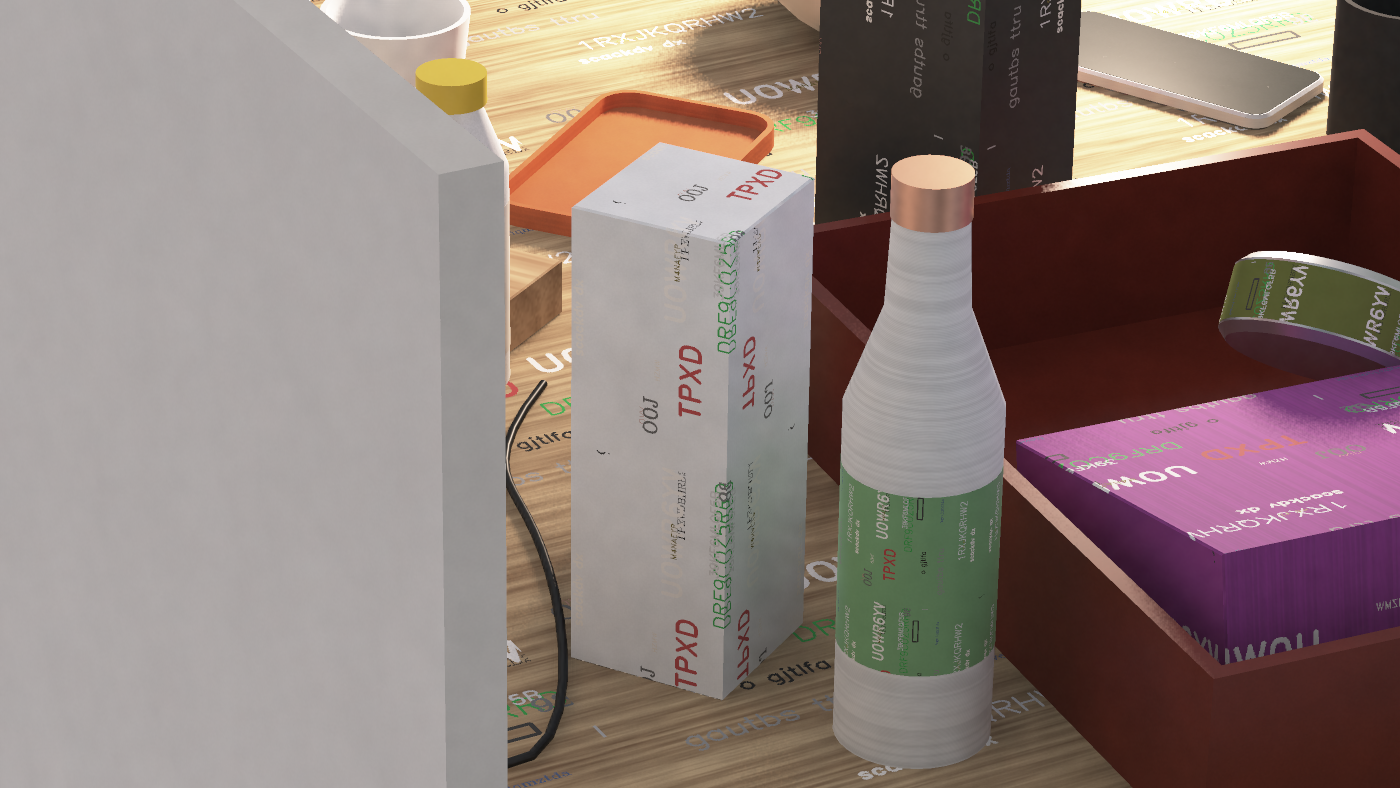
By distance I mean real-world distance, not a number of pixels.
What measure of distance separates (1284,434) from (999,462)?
0.553 feet

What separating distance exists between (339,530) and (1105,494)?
46.2 centimetres

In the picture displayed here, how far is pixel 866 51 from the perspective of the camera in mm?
2110

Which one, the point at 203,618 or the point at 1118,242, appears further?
the point at 1118,242

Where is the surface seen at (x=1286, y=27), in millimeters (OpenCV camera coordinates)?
(299, -187, 2416)

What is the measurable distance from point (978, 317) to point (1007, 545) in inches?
10.17

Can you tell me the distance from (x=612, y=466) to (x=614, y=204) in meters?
0.10

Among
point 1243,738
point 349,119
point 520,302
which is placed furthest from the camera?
point 520,302

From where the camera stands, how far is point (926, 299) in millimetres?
1696

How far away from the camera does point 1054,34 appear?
2.09 metres

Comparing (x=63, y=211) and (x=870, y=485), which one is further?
(x=870, y=485)

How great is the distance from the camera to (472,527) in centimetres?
135.1

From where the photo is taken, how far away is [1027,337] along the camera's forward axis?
6.827 ft

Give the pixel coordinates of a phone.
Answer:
(1190,73)

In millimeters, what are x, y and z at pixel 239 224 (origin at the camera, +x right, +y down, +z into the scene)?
(-140, -52, 1440)

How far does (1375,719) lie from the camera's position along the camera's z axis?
1.72 m

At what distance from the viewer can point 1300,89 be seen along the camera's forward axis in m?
2.32

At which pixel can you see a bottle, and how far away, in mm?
[920, 494], 1716 mm

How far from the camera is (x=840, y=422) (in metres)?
1.95
